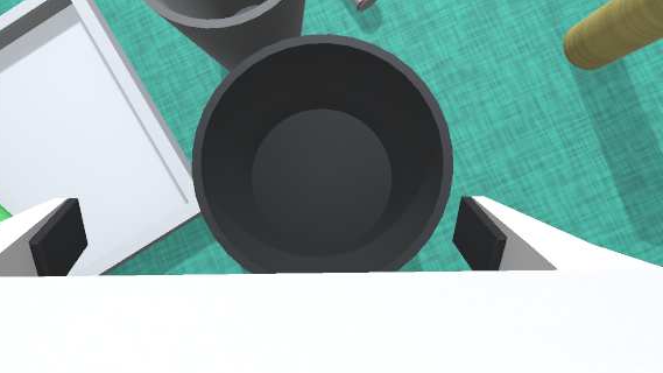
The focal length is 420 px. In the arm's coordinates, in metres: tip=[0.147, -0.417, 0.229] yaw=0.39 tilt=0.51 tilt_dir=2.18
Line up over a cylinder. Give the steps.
Cylinder: pixel (619, 26)
Spot straight below the gripper: (301, 209)
Offset right in the image: about 0.144 m
Offset up in the image: about 0.082 m
Image right, in the arm's axes = (cos(yaw), sin(yaw)) = (cos(0.39), sin(0.39)) = (0.925, 0.380)
Image up, in the arm's axes = (-sin(yaw), cos(yaw)) = (-0.380, 0.925)
Move = offset right * image right + offset up * image up = 0.144 * (0.925, 0.380) + 0.082 * (-0.380, 0.925) = (0.102, 0.131) m
New position = tip + move = (0.147, -0.417) + (0.102, 0.131) = (0.249, -0.286) m
Distance to move = sqrt(0.102^2 + 0.131^2) = 0.166 m
Lined up to begin with (within 0.02 m)? 0.166 >= 0.02, so no
